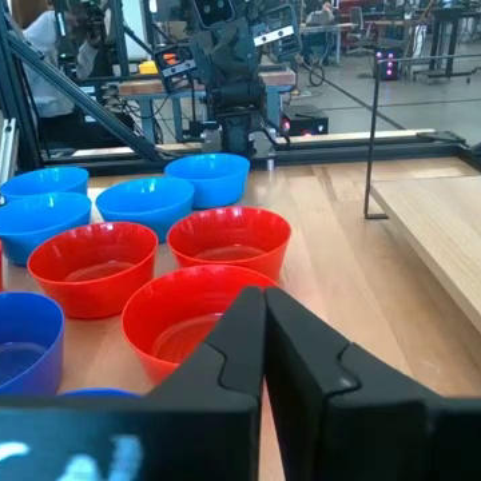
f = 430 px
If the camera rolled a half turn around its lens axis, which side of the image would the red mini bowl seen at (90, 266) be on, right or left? right
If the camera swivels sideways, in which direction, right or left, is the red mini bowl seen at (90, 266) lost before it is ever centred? right
